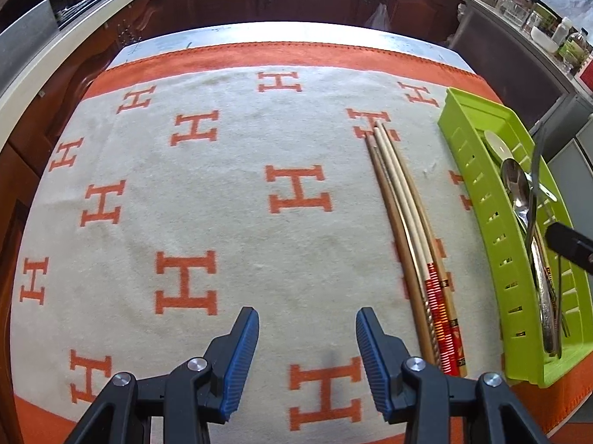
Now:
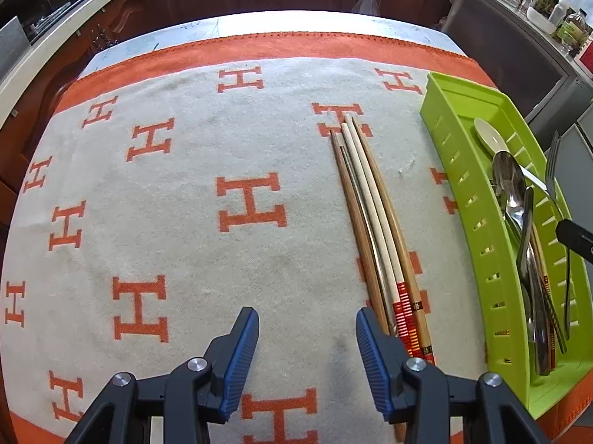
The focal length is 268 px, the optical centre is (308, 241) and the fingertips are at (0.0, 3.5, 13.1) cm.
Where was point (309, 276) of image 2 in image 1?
[354, 255]
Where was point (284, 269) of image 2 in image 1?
[331, 247]
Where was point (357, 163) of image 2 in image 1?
[389, 162]
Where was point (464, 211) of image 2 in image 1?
[478, 207]
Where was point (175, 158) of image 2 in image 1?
[222, 146]
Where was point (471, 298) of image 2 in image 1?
[486, 281]
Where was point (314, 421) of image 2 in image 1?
[358, 389]
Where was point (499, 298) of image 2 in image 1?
[511, 279]
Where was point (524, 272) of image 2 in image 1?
[531, 261]
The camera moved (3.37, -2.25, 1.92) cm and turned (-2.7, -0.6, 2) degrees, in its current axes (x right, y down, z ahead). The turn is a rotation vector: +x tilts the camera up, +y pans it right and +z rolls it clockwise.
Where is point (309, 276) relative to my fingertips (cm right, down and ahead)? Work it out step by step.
In image 1: (354, 255)
Lens distortion: small
With the camera's turn undone = (354, 255) rotated by (2.7, 0.6, -2) degrees = (357, 241)
Shift in x = 357 - 309 = 48 px
Pixels from centre = 357 - 308 = 49 px
Depth = (focal length * move right - pixels from centre * move ahead) / shift = (268 * 3.37 - 49 * 1.92) / 48 = (903.16 - 94.08) / 48 = 809.08 / 48 = 16.9 cm
Right of the camera = (x - centre x) * depth / focal length = (309 - 308) * 16.9 / 268 = 0.1 cm
Down from the camera = (y - centre y) * depth / focal length = (276 - 241) * 16.9 / 268 = 2.2 cm
Offset = (right, down, depth) - fingertips = (0.1, 2.2, 16.9) - (0.0, 3.5, 13.1) = (0.1, -1.3, 3.8) cm
Between the fingers? no
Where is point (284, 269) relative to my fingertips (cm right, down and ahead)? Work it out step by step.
In image 1: (331, 247)
Lens distortion: small
With the camera's turn undone = (331, 247) rotated by (2.7, 0.6, -2) degrees = (334, 234)
Shift in x = 334 - 284 = 50 px
Pixels from centre = 334 - 308 = 26 px
Depth = (focal length * move right - pixels from centre * move ahead) / shift = (268 * 3.37 - 26 * 1.92) / 50 = (903.16 - 49.92) / 50 = 853.24 / 50 = 17.1 cm
Right of the camera = (x - centre x) * depth / focal length = (284 - 308) * 17.1 / 268 = -1.5 cm
Down from the camera = (y - centre y) * depth / focal length = (269 - 241) * 17.1 / 268 = 1.8 cm
Offset = (right, down, depth) - fingertips = (-1.5, 1.8, 17.1) - (0.0, 3.5, 13.1) = (-1.5, -1.7, 4.0) cm
Between the fingers? no
